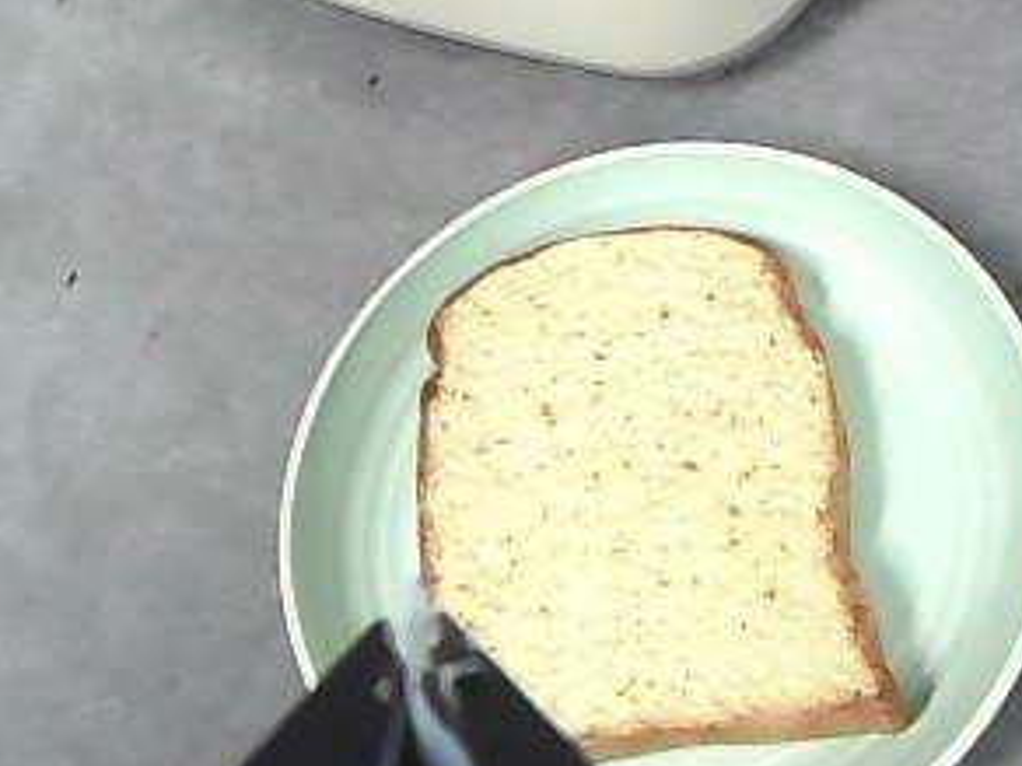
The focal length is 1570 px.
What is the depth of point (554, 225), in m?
0.450
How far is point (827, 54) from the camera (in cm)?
46.2
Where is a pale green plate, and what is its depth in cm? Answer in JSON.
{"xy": [943, 396], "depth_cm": 40.0}
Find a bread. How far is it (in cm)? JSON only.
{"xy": [635, 449], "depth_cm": 40.8}
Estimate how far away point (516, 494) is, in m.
0.414
